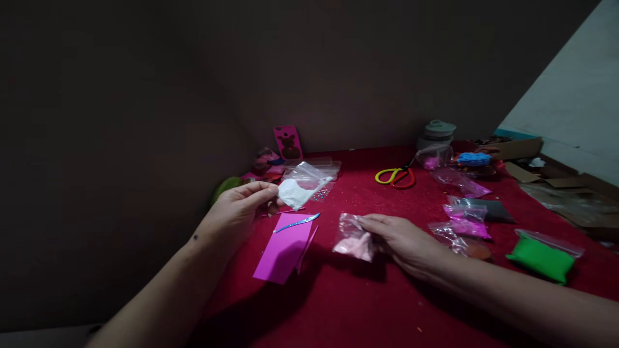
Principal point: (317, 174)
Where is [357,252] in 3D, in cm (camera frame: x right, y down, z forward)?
(5.6, 14.6, 21.5)

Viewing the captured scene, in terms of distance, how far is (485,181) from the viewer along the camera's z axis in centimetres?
34.0

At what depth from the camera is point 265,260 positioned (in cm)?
27.7

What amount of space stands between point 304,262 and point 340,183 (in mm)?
241

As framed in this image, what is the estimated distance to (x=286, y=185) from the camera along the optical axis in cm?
22.1

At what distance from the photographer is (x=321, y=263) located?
0.836 feet

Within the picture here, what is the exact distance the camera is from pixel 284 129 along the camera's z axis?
1.672 feet

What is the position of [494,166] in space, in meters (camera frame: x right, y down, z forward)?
(0.385, -0.022, 0.333)

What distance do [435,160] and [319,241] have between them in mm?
378

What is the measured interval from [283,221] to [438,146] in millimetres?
486

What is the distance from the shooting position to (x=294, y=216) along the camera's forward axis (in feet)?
1.139

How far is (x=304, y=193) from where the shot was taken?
8.20 inches

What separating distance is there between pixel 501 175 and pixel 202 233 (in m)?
0.566

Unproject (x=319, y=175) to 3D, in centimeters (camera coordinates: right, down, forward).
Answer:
(0.2, 0.4, 21.9)

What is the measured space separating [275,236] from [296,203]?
0.557 feet

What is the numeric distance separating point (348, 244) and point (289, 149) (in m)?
0.426

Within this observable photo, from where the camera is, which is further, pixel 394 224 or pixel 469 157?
pixel 469 157

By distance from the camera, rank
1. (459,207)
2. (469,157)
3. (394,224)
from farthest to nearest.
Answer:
(469,157) → (459,207) → (394,224)

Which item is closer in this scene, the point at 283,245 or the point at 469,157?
the point at 283,245

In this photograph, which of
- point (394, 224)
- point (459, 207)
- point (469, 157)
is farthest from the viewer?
point (469, 157)

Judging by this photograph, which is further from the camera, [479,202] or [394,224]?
[479,202]

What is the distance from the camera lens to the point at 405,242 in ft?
0.601

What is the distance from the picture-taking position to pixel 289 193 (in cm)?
21.4
